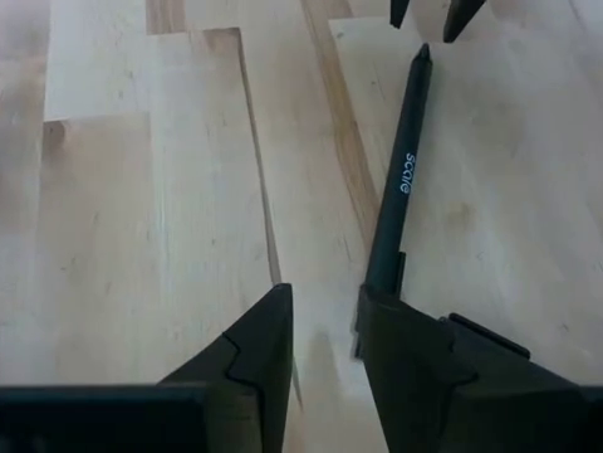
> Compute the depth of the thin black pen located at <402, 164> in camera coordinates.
roughly 7 in
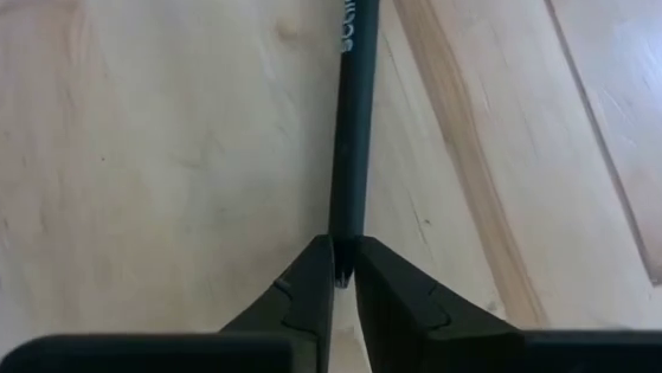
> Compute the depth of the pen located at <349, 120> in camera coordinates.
roughly 4 in
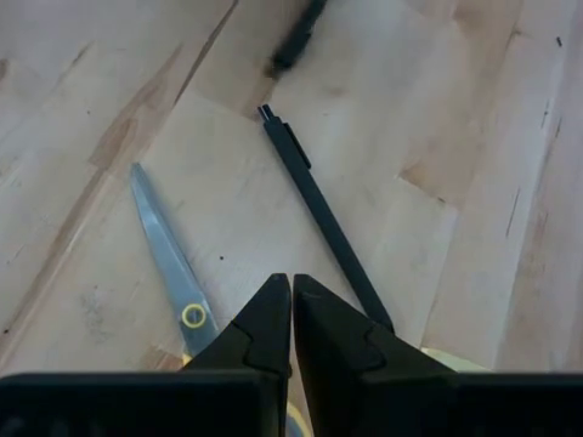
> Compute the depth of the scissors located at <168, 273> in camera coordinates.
roughly 7 in
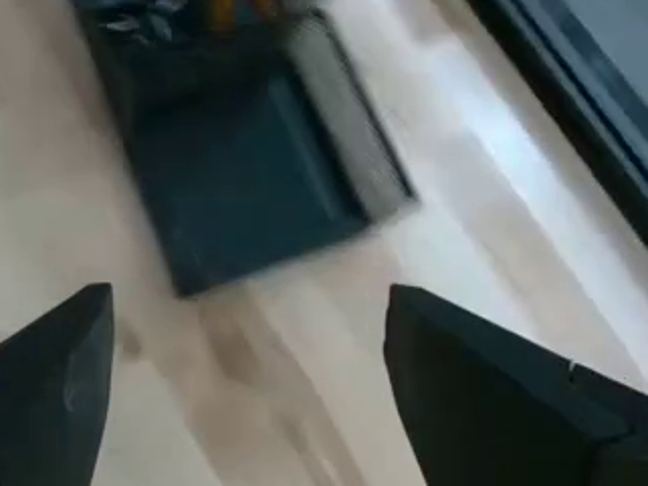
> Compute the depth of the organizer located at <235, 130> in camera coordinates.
roughly 13 in
